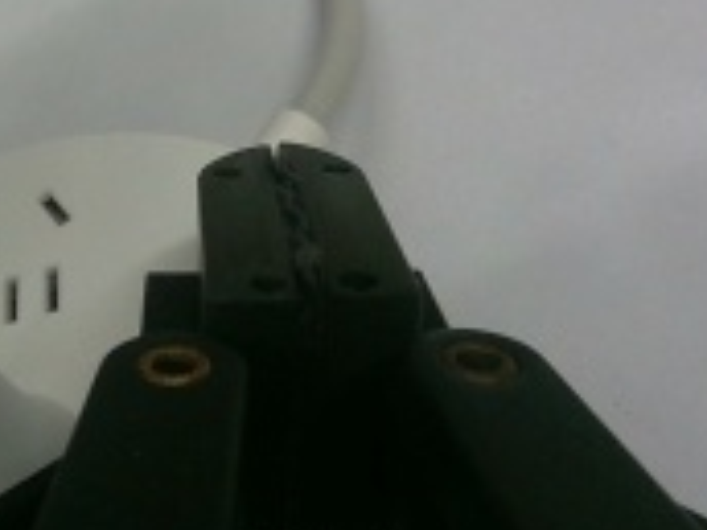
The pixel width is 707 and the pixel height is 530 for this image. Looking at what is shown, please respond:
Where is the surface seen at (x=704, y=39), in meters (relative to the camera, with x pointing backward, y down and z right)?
(-0.163, -0.039, 0.059)

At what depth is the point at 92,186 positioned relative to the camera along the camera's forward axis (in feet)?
0.429

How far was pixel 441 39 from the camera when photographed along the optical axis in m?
0.174

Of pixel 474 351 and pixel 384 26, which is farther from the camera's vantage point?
pixel 384 26

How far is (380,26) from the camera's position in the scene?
17.8 cm

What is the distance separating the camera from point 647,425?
13.2cm

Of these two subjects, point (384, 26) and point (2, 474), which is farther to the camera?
point (384, 26)

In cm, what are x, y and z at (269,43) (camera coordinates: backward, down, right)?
(-18.0, -4.6, -1.7)

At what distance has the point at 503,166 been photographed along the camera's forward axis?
157 millimetres

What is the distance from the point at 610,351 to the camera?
0.452ft

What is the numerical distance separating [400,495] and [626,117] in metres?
0.098

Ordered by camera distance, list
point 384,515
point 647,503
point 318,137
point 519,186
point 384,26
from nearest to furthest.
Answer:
point 647,503 < point 384,515 < point 318,137 < point 519,186 < point 384,26

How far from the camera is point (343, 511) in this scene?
3.33 inches

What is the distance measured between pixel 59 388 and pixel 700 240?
0.317 ft

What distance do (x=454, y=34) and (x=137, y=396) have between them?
12.4 centimetres

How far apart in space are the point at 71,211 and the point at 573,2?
10.2 centimetres

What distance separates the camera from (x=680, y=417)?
0.132m

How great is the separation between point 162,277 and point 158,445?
34mm

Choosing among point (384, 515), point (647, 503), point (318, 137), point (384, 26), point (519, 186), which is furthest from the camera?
point (384, 26)

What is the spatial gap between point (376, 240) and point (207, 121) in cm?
9.1

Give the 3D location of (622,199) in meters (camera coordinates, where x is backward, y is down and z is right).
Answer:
(-0.150, -0.011, 0.041)

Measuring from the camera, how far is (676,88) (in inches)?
6.27

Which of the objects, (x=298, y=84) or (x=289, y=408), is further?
(x=298, y=84)
